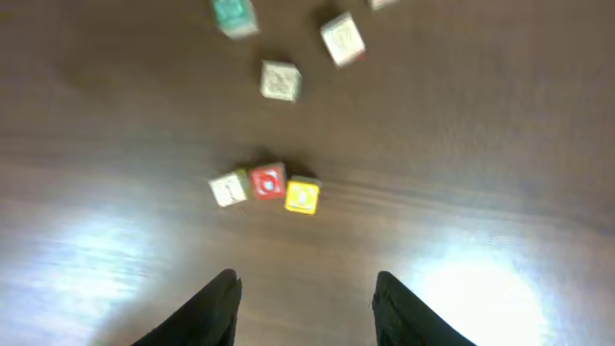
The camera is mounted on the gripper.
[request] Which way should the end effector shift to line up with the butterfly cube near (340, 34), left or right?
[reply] right
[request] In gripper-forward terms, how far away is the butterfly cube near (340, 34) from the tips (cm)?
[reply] 22.9 cm
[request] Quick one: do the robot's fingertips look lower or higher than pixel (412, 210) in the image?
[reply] lower
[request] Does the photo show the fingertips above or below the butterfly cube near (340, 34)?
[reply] below
